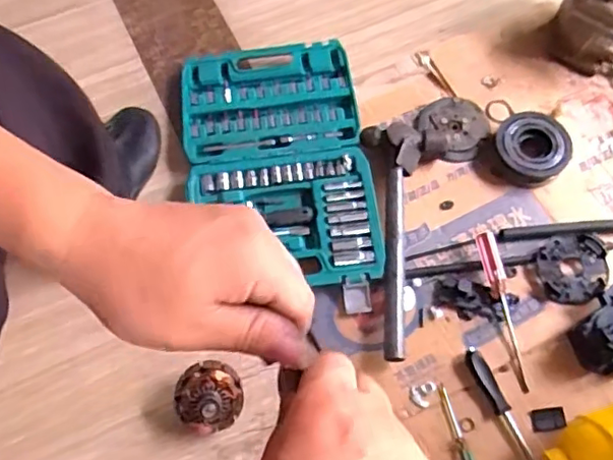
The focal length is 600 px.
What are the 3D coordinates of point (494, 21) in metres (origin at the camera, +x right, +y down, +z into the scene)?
(0.314, -0.347, 0.998)

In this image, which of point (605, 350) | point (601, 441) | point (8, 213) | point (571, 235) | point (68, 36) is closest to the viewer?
point (8, 213)

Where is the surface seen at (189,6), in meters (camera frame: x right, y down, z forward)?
(-0.192, -0.367, 0.986)

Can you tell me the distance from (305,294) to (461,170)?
0.631m

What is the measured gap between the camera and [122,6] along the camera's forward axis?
0.997 m

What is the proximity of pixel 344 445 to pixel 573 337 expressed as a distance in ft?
1.934

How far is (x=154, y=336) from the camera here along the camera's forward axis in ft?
0.879

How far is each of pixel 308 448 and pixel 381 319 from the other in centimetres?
53.0

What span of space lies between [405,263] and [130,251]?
57.8cm

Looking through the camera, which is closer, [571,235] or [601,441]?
[601,441]

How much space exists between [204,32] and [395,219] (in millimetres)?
458

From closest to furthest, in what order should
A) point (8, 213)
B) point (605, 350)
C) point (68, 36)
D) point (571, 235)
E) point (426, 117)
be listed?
1. point (8, 213)
2. point (605, 350)
3. point (571, 235)
4. point (426, 117)
5. point (68, 36)

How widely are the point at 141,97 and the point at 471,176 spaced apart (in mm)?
515

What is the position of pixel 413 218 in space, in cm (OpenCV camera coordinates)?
(14.7, -1.6, 82.6)

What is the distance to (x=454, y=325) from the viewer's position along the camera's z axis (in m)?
0.757

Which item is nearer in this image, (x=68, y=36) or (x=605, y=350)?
(x=605, y=350)

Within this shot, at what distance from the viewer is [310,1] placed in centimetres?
100.2

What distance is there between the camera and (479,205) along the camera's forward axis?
0.839 m

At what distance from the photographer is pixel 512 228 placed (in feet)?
2.683

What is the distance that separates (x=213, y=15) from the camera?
3.218 ft

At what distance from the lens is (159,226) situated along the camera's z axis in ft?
0.887

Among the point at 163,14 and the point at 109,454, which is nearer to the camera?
the point at 109,454

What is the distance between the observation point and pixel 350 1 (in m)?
1.004
